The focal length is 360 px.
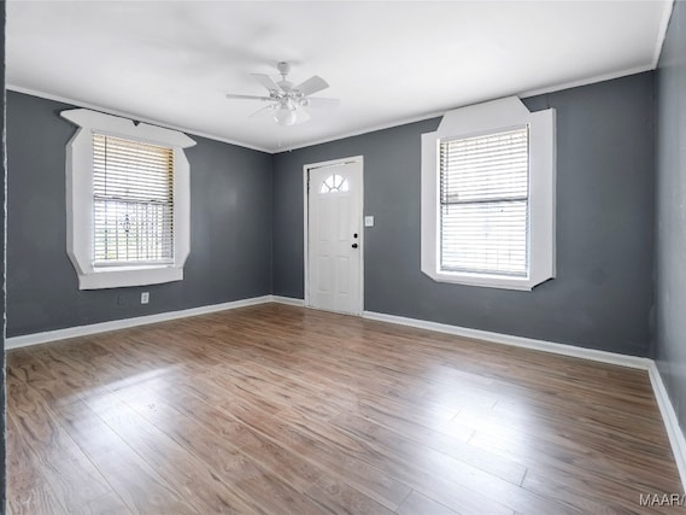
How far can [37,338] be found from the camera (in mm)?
3401

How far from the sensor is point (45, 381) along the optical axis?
8.25ft

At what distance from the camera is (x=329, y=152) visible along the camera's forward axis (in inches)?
199

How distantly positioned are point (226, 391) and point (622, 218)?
11.1 feet

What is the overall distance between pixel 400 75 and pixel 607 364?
2947mm

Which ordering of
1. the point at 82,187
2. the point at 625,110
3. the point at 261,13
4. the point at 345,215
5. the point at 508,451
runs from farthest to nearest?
1. the point at 345,215
2. the point at 82,187
3. the point at 625,110
4. the point at 261,13
5. the point at 508,451

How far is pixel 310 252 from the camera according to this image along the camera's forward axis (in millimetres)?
5342

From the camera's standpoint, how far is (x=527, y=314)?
3.53 m

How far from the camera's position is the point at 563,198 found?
3.32 metres

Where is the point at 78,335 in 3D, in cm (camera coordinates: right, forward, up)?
(-273, 366, -81)

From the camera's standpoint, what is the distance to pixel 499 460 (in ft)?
5.73

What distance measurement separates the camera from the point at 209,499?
1445 mm

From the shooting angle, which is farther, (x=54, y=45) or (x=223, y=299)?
(x=223, y=299)

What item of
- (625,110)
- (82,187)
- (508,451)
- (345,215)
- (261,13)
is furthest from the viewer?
(345,215)

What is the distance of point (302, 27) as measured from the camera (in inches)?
92.8

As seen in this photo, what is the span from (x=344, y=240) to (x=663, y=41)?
11.4 ft

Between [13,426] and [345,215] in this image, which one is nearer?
[13,426]

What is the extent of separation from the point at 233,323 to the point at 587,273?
366cm

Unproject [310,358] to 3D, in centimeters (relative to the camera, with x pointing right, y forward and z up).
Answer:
(-29, 313, -87)

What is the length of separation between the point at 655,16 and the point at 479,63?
1034 mm

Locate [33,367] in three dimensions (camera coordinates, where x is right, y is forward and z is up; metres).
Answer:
(-2.45, 2.78, -0.86)

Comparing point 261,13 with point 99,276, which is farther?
point 99,276

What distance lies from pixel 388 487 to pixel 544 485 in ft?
2.19
